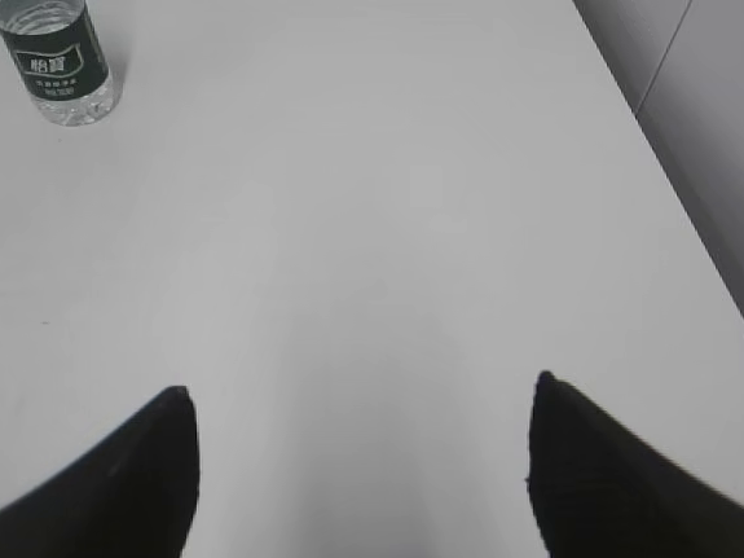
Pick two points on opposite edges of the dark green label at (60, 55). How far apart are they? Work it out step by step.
Physical size ≈ 5.6 cm
Endpoints: (19, 71), (98, 41)
Size in pixels = √((98 − 19)² + (71 − 41)²) = 85 px
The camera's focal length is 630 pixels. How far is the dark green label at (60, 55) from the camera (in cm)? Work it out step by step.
Depth = focal length × physical size / size in pixels = 630 × 5.6 / 85 = 41.5 cm
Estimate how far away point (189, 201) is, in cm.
43.9
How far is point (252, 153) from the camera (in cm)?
46.9
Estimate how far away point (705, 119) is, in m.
0.532
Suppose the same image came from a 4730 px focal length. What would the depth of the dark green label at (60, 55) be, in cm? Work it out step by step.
Depth = focal length × physical size / size in pixels = 4730 × 5.6 / 85 = 311.6 cm
